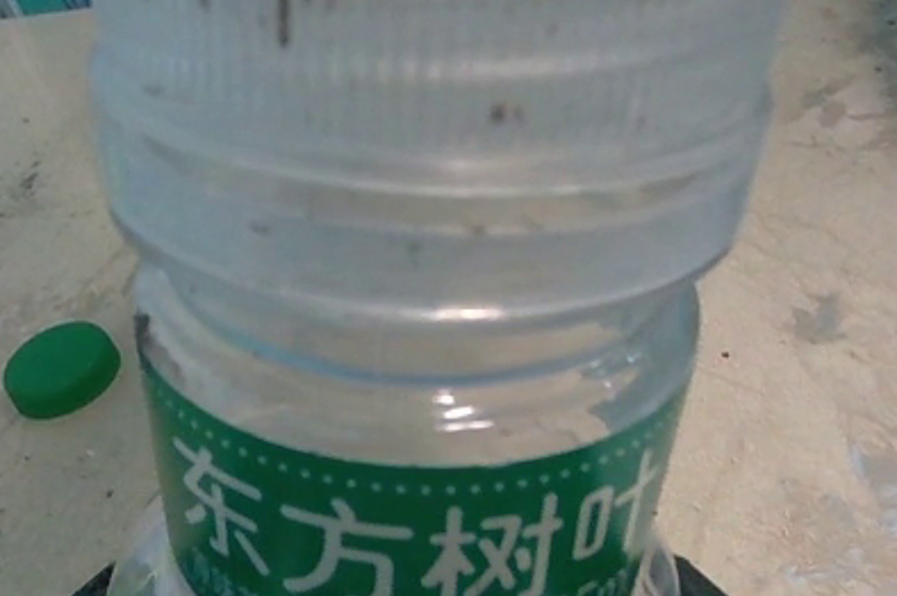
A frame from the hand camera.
- Set the gripper width for the dark green cap @ (62,369): how wide is it? (in cm)
- A gripper closing on the dark green cap @ (62,369) needs an opening of about 3.8 cm.
- How far does the camera sit from the dark green cap @ (62,369)? (in cm)
- In camera coordinates, the dark green cap @ (62,369) has a depth of 31.2 cm.
- Please tell me the depth of the white bottle @ (433,108) as seen from the camera. (in cm)
- The range from the camera to the white bottle @ (433,108) is 3.8 cm.
